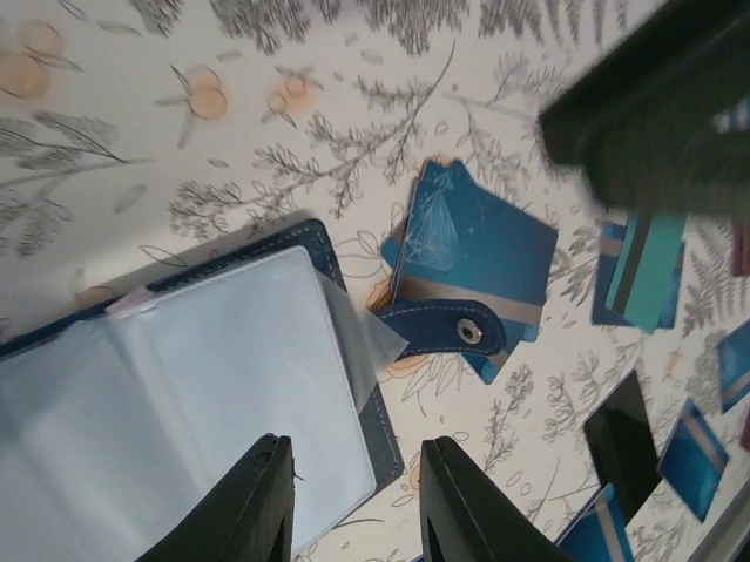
Prompt: Ranked by vertical place in the image, with rank 1 nearest the top edge, which of the blue card marked VIP located at 694,456 or the teal credit card marked VIP located at 653,239 has the lower-numbered rank?
Response: the teal credit card marked VIP

Prompt: Would lifting the teal credit card marked VIP located at 653,239 straight up in the picture leave it on the left side of the image?
Response: no

Prompt: Is the blue card marked VIP located at 694,456 neither left of the centre nor in the exact middle of the photo?
Response: yes

